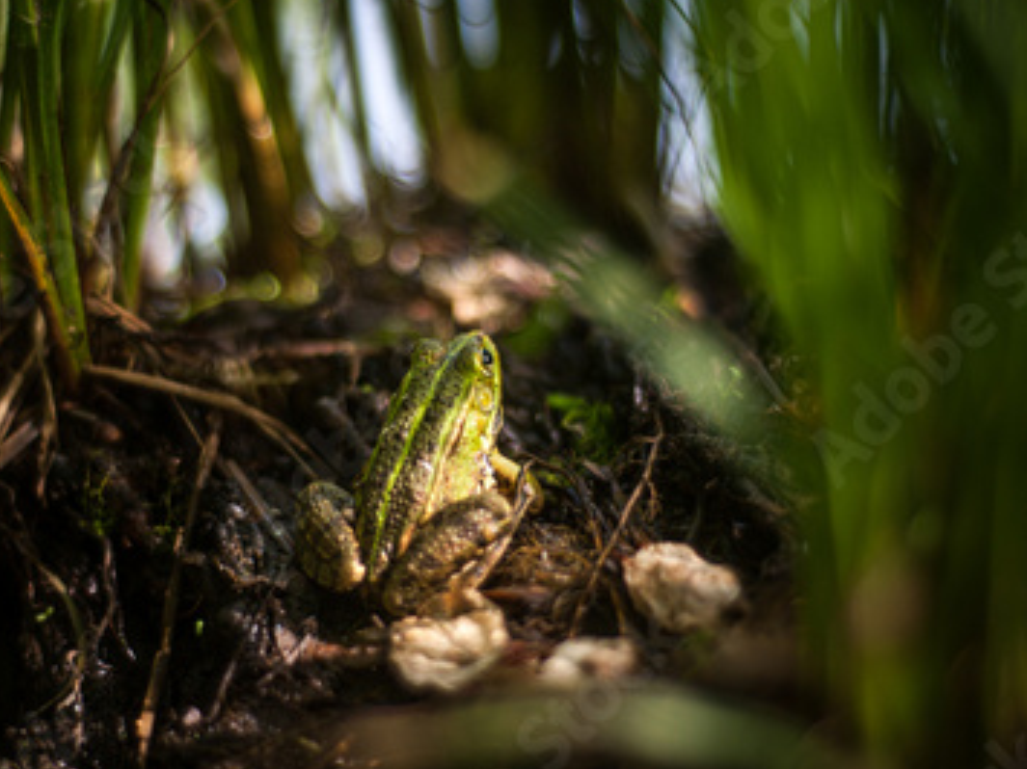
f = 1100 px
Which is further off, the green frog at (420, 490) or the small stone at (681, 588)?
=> The green frog
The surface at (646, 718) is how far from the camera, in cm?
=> 17.9 cm
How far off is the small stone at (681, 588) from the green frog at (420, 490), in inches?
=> 2.7 in
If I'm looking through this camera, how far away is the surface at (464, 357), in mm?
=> 268 mm
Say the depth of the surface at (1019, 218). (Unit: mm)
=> 159 mm
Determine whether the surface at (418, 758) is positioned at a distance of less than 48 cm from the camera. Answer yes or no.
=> Yes
